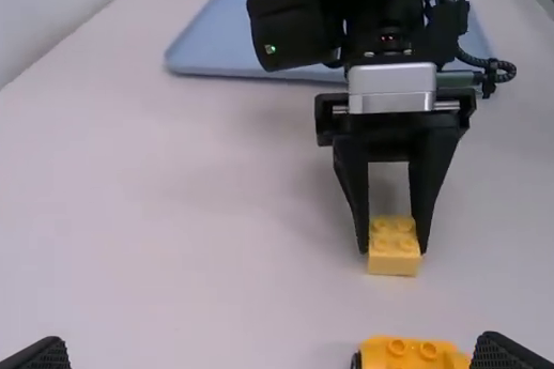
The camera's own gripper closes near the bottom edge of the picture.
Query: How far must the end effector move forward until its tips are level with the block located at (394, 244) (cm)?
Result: around 16.4 centimetres
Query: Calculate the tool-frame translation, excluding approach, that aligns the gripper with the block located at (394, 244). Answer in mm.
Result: right by 81 millimetres, then down by 70 millimetres
